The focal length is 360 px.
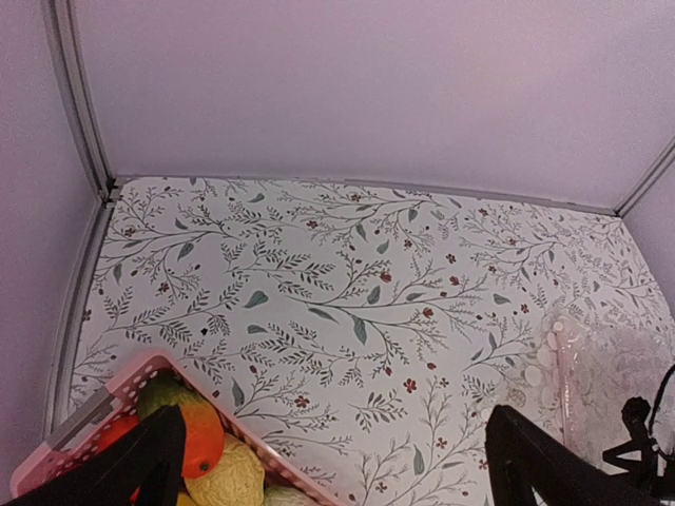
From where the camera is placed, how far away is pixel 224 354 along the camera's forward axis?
0.377 m

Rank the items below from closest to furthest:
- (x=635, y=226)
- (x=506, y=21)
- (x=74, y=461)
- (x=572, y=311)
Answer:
(x=74, y=461) < (x=506, y=21) < (x=572, y=311) < (x=635, y=226)

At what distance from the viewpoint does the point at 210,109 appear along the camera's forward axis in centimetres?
45.5

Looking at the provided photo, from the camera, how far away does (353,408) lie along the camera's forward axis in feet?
1.209

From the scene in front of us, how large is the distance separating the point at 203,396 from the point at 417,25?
18.84 inches

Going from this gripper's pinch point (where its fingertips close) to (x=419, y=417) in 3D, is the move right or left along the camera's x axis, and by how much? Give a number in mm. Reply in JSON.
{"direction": "right", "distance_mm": 97}

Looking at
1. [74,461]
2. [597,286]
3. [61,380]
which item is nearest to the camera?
[74,461]

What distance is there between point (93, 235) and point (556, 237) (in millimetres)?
811

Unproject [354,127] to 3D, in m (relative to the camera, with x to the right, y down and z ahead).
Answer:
(0.032, -0.181, 0.515)

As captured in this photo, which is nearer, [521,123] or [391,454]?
[391,454]

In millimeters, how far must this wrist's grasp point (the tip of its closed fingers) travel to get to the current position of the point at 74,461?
313

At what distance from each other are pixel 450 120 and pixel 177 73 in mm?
406

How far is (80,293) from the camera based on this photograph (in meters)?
0.395

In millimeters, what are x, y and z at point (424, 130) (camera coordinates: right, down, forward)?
(143, -186, 533)

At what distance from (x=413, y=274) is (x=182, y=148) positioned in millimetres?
389

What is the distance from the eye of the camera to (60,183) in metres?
0.389

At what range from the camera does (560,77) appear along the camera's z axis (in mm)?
457

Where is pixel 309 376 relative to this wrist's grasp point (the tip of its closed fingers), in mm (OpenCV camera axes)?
(-27, 91, 288)

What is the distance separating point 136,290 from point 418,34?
48.4 centimetres

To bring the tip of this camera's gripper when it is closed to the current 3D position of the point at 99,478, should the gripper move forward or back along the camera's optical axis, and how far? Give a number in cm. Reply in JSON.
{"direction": "back", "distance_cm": 4.0}

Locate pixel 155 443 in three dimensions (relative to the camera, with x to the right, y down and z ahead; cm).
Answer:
(-4.6, 5.1, 7.6)

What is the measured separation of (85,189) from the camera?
1.529 ft

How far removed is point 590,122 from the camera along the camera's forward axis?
1.755 ft

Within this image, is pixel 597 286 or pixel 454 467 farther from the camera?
pixel 597 286

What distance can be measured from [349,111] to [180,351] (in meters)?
0.388

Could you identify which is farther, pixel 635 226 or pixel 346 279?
pixel 635 226

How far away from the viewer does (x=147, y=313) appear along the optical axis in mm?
384
